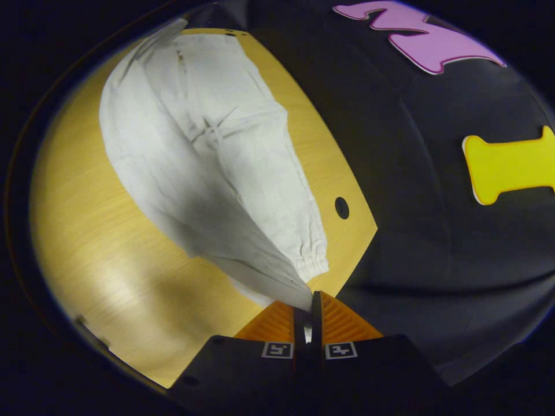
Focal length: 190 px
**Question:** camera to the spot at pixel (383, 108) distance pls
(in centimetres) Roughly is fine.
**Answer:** I'd estimate 31 centimetres.

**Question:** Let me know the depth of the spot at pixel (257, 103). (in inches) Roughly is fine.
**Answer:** That's 12 inches.

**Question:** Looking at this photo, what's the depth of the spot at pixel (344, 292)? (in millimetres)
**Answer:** Somewhere near 484 millimetres.

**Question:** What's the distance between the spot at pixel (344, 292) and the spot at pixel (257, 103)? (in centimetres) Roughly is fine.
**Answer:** They're about 61 centimetres apart.

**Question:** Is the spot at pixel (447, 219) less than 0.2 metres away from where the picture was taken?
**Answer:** No

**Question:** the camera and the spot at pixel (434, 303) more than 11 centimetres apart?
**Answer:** Yes

